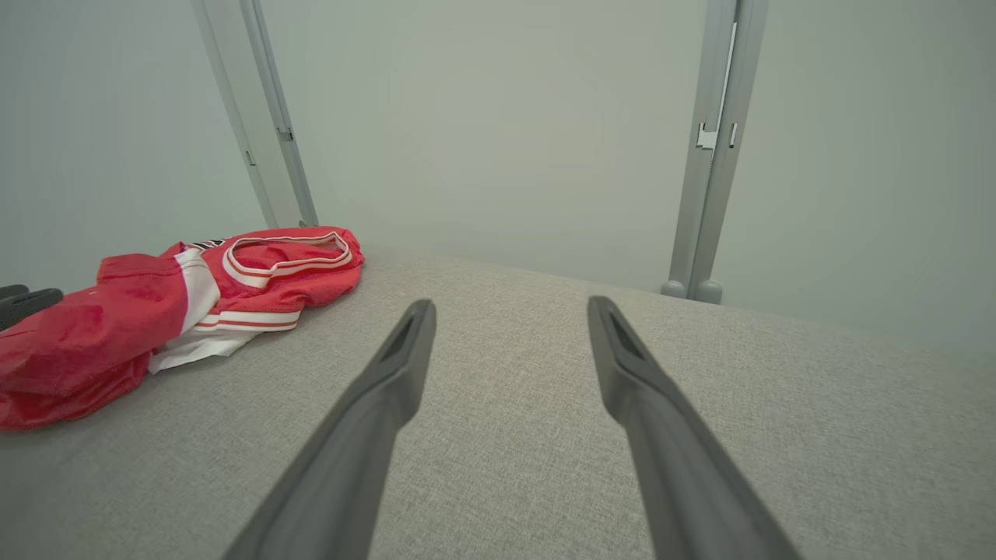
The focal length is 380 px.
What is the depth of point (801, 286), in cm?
56.9
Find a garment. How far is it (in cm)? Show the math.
Location: (180, 303)
Opposite edges: (144, 254), (190, 361)
Span in the image = sqrt((190 - 144)^2 + (361 - 254)^2) = 116 px
True span ≈ 9.6 cm
Distance from the camera = focal length * true span / span in the image = 380 * 9.6 / 116 = 31.4 cm
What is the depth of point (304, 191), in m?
1.014
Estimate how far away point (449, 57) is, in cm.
66.6
